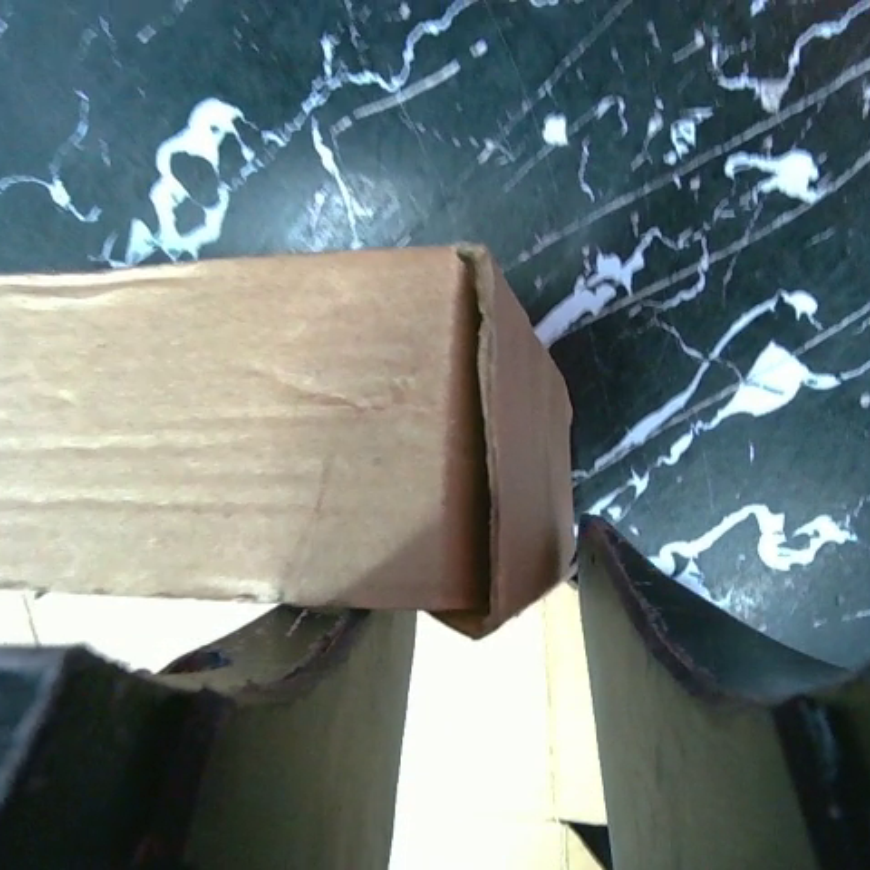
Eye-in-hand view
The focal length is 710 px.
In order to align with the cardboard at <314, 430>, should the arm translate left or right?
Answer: Left.
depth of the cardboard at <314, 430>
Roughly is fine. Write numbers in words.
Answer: Ten centimetres.
